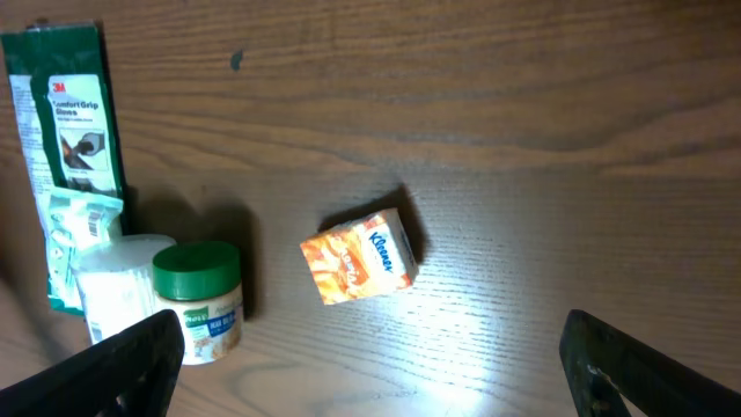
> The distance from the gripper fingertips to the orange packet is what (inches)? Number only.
6.3
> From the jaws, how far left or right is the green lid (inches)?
left: 5.1
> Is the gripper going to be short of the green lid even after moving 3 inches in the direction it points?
Yes.
